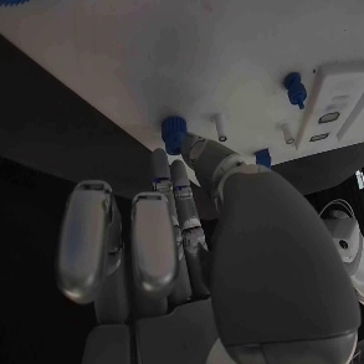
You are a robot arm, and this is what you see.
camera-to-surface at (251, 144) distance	180 millimetres
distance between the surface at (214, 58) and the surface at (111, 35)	58 millimetres
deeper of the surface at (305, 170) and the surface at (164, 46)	the surface at (305, 170)
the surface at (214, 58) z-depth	89 millimetres
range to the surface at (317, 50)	72 millimetres
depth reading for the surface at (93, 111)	116 millimetres
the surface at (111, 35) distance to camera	71 millimetres
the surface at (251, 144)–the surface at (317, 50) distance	114 millimetres
